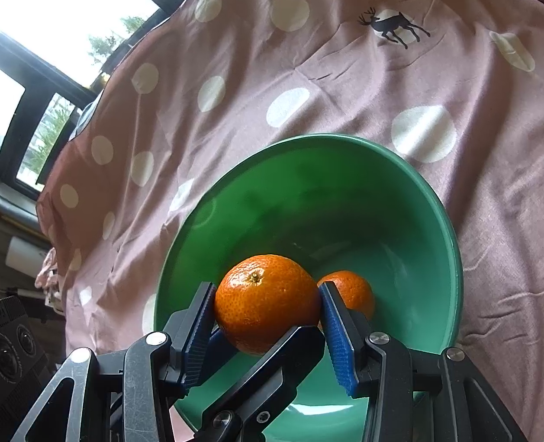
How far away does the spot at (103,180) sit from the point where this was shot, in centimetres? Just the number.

55.3

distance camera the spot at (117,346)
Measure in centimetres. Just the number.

35.7

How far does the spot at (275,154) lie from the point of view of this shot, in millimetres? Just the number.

189

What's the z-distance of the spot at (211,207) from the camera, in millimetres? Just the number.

219

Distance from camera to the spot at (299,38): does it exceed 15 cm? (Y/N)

Y

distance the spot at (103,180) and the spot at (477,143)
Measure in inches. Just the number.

27.5

